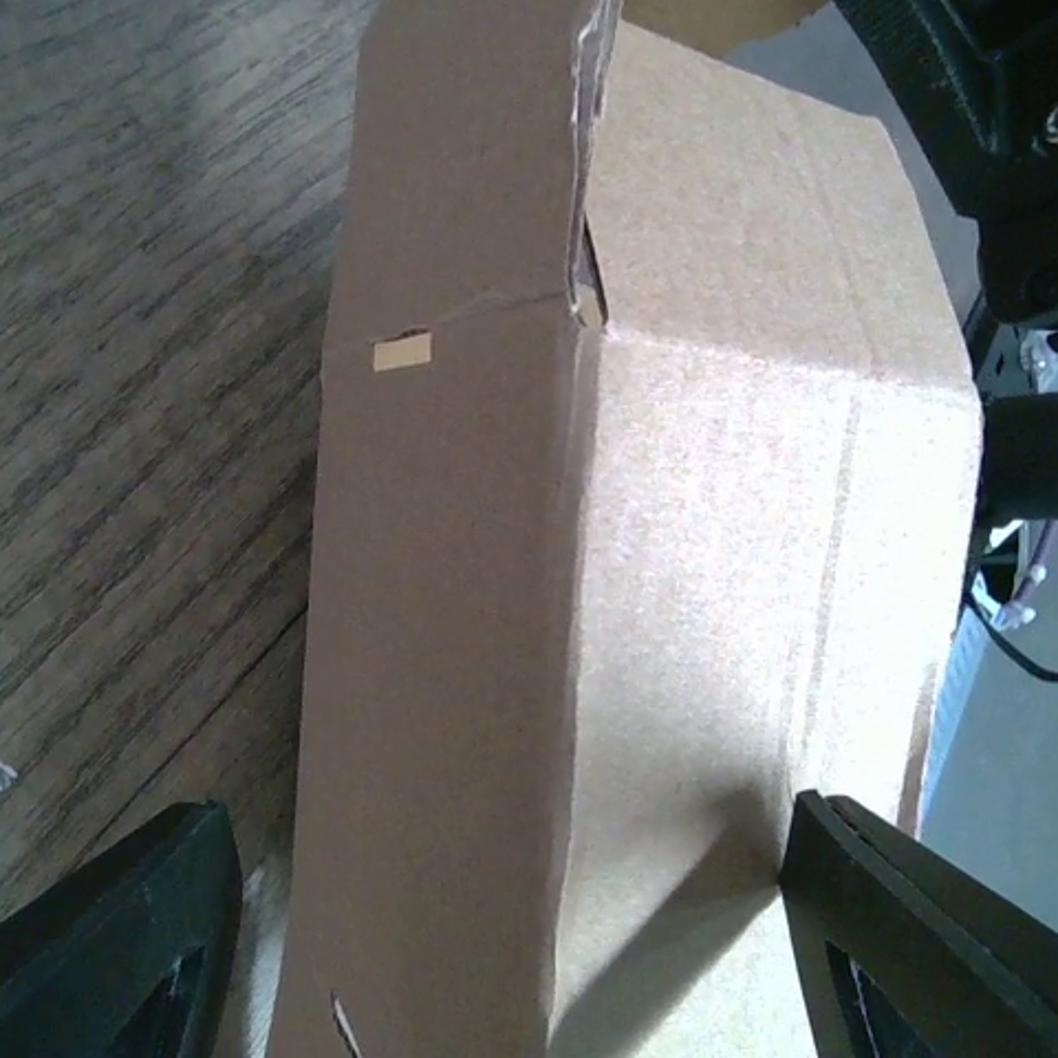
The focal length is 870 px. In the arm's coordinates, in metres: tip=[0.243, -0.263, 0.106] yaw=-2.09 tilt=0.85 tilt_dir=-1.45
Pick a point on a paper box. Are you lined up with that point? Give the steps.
Paper box: pixel (646, 468)
Spot straight below the gripper: (512, 851)
Offset right in the picture ≈ -0.002 m
Offset up in the picture ≈ 0.040 m
Picture right, in the arm's axes = (cos(yaw), sin(yaw)) = (cos(-2.09), sin(-2.09)) = (-0.496, -0.868)
Picture up, in the arm's axes = (-sin(yaw), cos(yaw)) = (0.868, -0.496)
Move = offset right × picture right + offset up × picture up = -0.002 × (-0.496, -0.868) + 0.040 × (0.868, -0.496) = (0.036, -0.018) m
New position = tip + move = (0.243, -0.263) + (0.036, -0.018) = (0.279, -0.281) m
Length of the move = √(0.036² + (-0.018)²) = 0.040 m
Lined up (within 0.02 m)? 0.040 ≥ 0.02, so no
